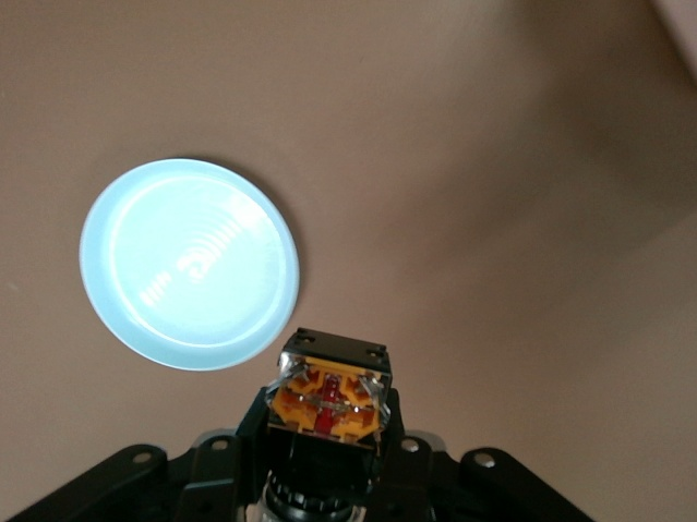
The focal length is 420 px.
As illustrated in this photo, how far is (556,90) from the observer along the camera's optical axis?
33.8 centimetres

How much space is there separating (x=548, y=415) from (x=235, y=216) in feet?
1.143

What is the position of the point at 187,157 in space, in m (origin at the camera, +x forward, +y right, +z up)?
(0.355, -0.135, 0.087)

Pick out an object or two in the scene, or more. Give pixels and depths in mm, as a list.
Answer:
- orange switch [328,391]: 123 mm

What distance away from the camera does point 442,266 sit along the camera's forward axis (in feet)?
1.223

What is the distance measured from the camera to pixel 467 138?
13.70 inches

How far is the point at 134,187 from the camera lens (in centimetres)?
34.9

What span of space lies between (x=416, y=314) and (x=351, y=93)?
0.197m

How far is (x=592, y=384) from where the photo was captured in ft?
1.300

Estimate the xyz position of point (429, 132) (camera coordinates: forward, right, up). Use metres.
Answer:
(0.347, 0.066, 0.106)

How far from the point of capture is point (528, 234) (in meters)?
0.365

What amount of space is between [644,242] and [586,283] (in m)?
0.060

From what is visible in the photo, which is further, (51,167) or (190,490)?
(51,167)

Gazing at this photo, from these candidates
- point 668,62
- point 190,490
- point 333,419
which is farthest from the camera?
point 668,62

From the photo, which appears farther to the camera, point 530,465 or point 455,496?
point 530,465

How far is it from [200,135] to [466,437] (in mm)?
371

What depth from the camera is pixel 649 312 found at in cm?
37.9

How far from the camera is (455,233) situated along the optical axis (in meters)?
0.366
